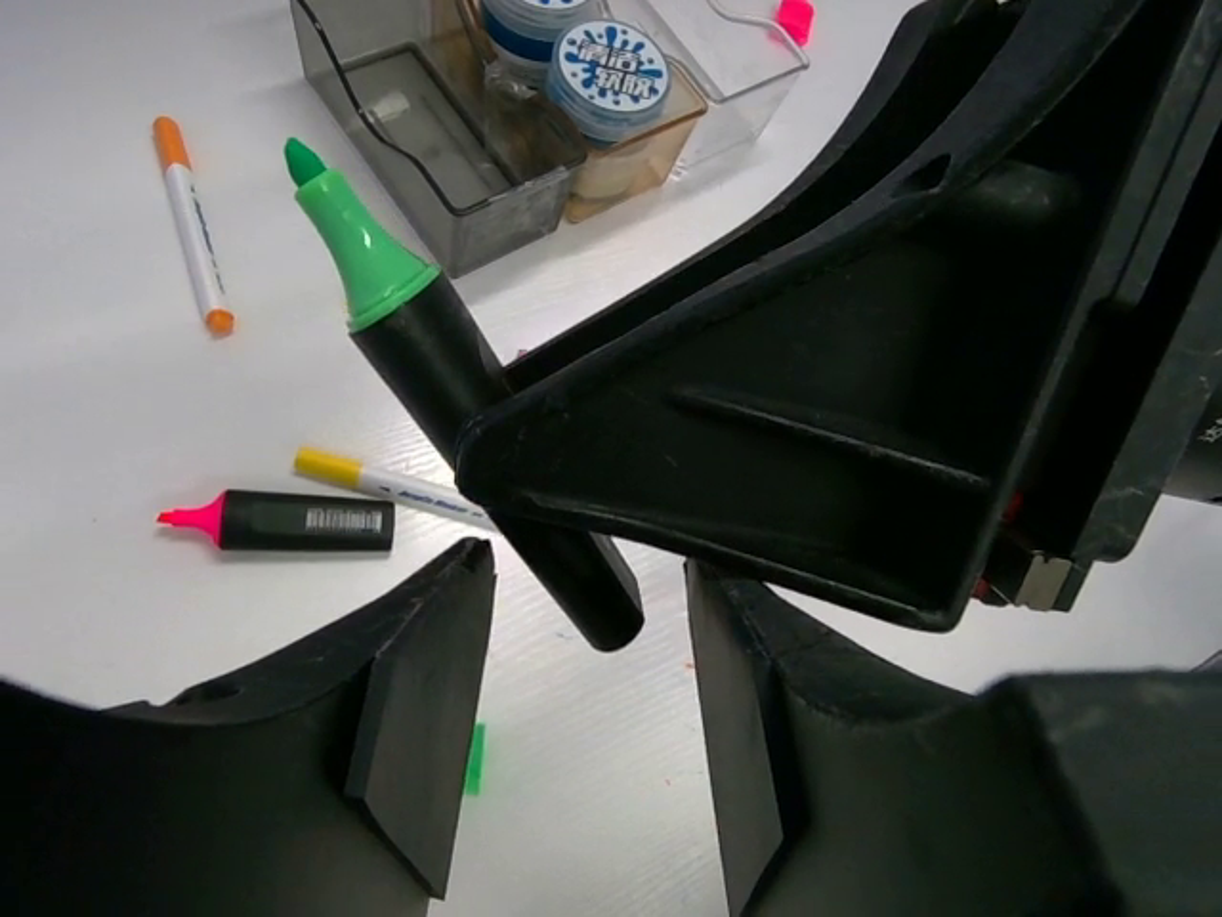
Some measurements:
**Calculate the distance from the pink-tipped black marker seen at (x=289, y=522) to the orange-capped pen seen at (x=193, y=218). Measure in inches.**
6.6 inches

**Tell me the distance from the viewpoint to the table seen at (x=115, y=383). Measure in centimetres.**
34.2 centimetres

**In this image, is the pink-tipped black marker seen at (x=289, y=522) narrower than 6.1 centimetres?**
yep

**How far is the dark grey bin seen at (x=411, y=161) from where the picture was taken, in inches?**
13.7 inches

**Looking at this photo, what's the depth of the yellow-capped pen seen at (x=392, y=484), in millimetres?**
352 millimetres

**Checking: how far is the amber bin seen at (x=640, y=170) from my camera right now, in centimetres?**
42.1 centimetres

